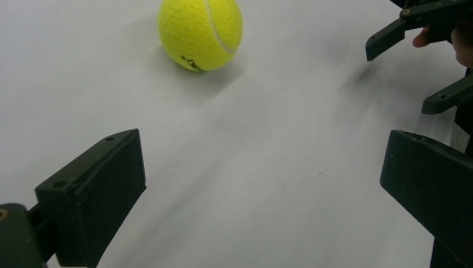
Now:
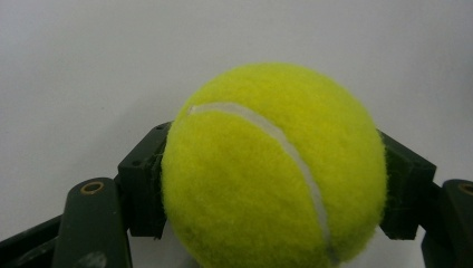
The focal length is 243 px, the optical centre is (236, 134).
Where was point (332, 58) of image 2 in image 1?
[251, 19]
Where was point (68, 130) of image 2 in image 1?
[111, 21]
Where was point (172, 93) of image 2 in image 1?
hidden
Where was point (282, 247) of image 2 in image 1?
[198, 20]
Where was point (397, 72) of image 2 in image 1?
[288, 32]
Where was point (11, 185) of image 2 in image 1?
[83, 36]
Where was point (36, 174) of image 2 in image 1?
[95, 34]
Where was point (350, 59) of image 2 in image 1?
[262, 22]
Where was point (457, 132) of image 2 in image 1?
[317, 63]
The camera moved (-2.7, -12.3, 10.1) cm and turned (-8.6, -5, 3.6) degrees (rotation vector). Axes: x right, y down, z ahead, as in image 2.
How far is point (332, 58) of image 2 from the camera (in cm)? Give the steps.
Same point in image 1: (251, 19)
Lens distortion: small
Without the rotation = (251, 19) rotated by (8.6, 5, -3.6) degrees = (266, -32)
Disparity in y = -32 - 58 = -90 px
Pixels from centre = -32 - 134 = -166 px
Depth = (focal length · move down - pixels from centre · move ahead) / disparity = (243 · (-12.3) - (-166) · 10.1) / (-90) = (-2988.9 - (-1676.6)) / (-90) = -1312.3 / (-90) = 14.6 cm
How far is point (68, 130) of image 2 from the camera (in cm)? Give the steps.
Same point in image 1: (111, 21)
Lens distortion: small
Without the rotation = (111, 21) rotated by (8.6, 5, -3.6) degrees = (120, -13)
Disparity in y = -13 - 130 = -143 px
Pixels from centre = -13 - 134 = -147 px
Depth = (focal length · move down - pixels from centre · move ahead) / disparity = (243 · (-12.3) - (-147) · 10.1) / (-143) = (-2988.9 - (-1484.7)) / (-143) = -1504.2 / (-143) = 10.5 cm
